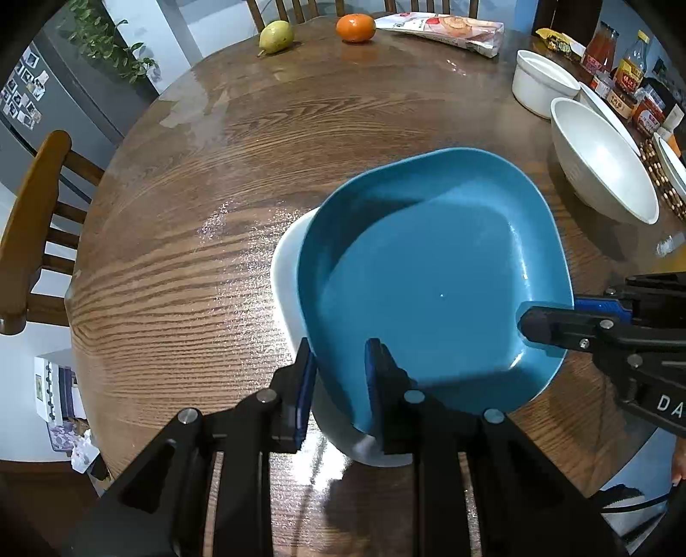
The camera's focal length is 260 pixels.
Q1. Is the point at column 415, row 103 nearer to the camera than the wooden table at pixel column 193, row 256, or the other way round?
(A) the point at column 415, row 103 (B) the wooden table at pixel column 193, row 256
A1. (B)

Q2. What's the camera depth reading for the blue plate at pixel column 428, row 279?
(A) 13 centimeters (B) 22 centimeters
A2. (A)

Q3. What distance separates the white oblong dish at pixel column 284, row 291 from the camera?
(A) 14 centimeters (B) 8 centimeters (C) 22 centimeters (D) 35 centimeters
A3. (A)

